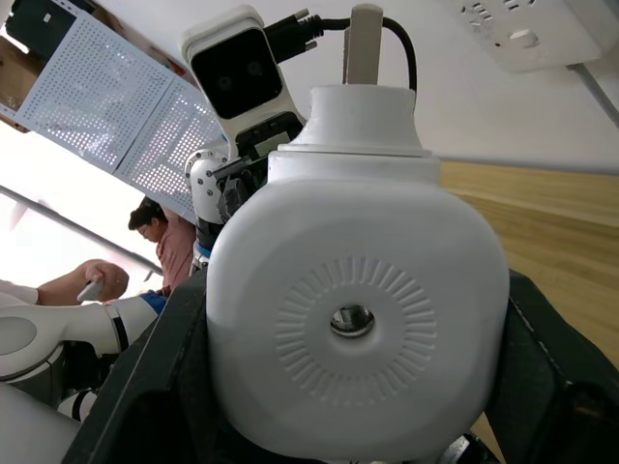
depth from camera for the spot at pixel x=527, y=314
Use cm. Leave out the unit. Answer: 6.9
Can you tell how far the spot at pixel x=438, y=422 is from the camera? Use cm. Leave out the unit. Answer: 7.4
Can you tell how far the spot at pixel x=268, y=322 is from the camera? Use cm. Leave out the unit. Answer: 7.0
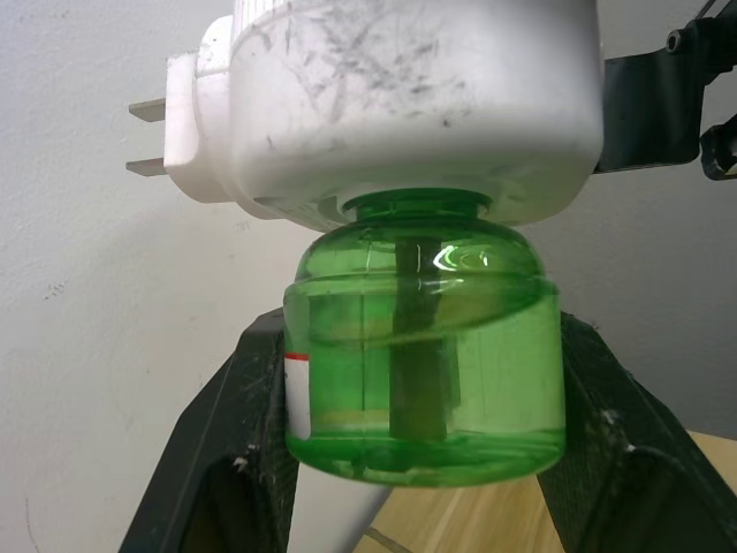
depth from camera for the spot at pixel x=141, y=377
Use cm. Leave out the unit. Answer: 19.1
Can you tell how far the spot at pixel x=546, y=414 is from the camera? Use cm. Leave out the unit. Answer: 6.3
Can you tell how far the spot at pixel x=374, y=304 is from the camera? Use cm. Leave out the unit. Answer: 6.1
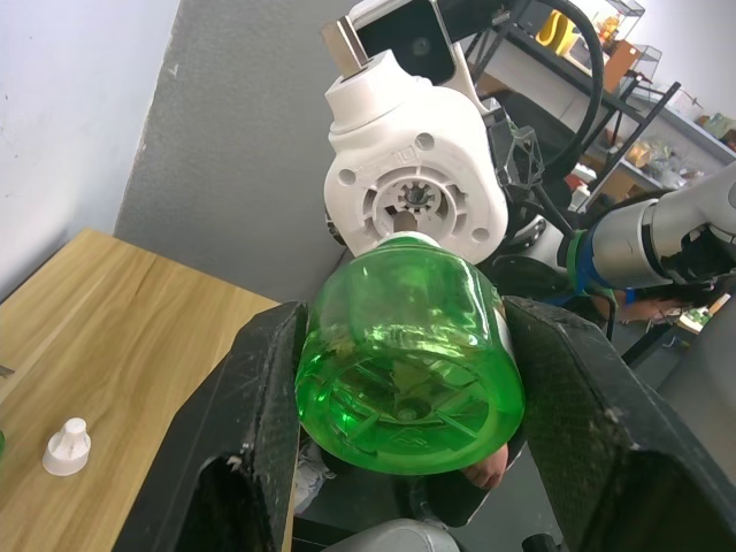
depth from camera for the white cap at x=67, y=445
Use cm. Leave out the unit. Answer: 30.8
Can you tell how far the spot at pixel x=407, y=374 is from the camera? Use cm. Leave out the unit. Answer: 8.3
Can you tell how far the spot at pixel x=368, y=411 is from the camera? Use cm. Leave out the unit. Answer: 9.1
